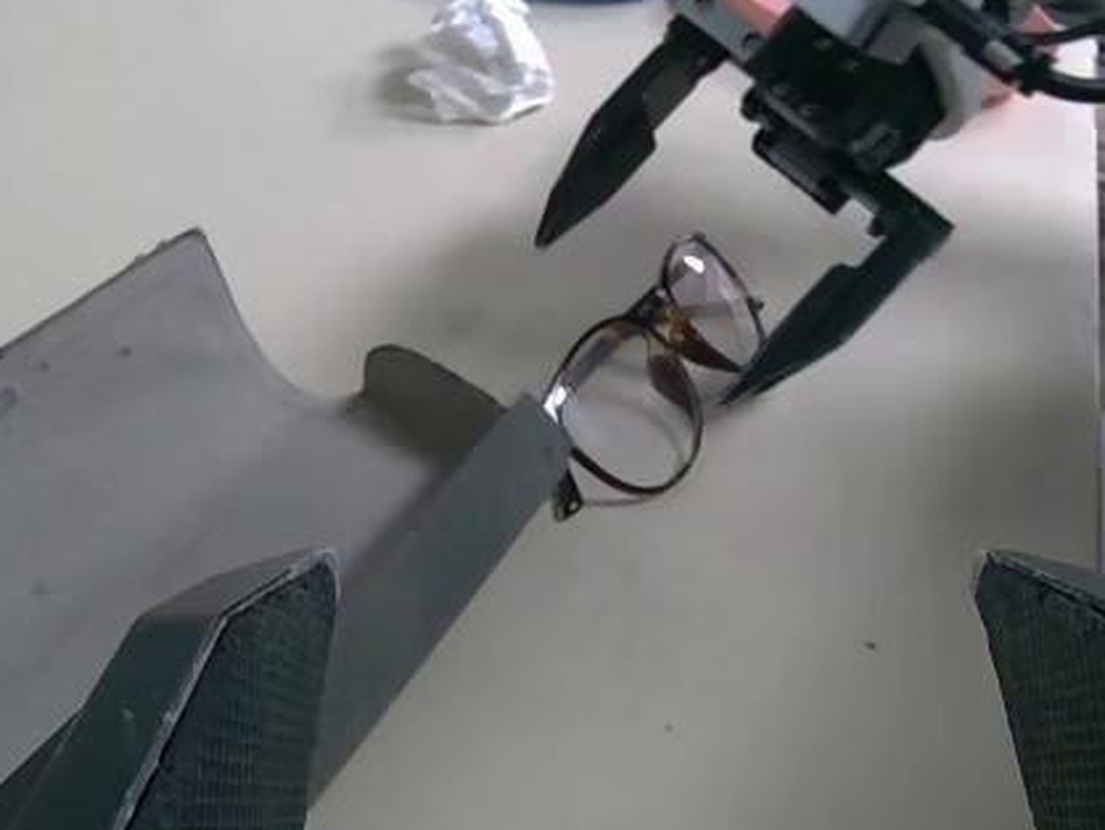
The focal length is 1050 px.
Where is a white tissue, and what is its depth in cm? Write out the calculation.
Position in the image: (485, 72)
Edges: (423, 65), (527, 24)
Size in pixels = √((527 - 423)² + (65 - 24)²) = 112 px
True size ≈ 4.5 cm
Distance = focal length × true size / size in pixels = 1050 × 4.5 / 112 = 42.2 cm
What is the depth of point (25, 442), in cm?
24.1
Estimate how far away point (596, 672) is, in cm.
23.4
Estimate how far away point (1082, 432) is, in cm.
33.8
